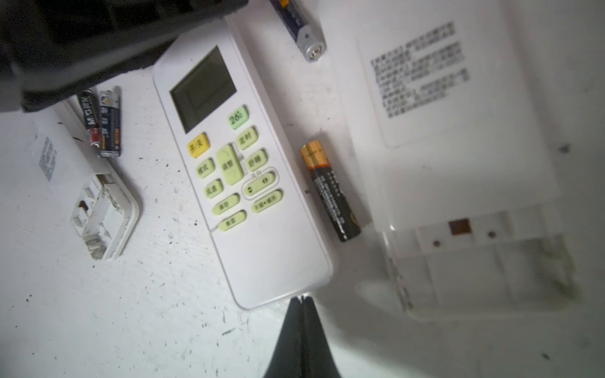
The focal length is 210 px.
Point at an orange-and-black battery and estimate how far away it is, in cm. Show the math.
Location: (331, 192)
Edge pixels: (307, 143), (352, 238)
Span in pixels = sqrt((352 - 307)^2 + (238 - 143)^2) = 105 px
Actual span ≈ 4.3 cm
Distance = focal length * actual span / span in pixels = 210 * 4.3 / 105 = 8.6 cm
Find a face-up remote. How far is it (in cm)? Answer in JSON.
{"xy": [235, 170], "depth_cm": 9.8}
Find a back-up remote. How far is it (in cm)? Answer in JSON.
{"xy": [451, 131], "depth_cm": 6.8}
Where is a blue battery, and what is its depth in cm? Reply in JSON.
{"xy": [300, 29], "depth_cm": 9.2}
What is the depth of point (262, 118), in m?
0.092
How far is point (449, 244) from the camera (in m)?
0.073
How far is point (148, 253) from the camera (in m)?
0.147
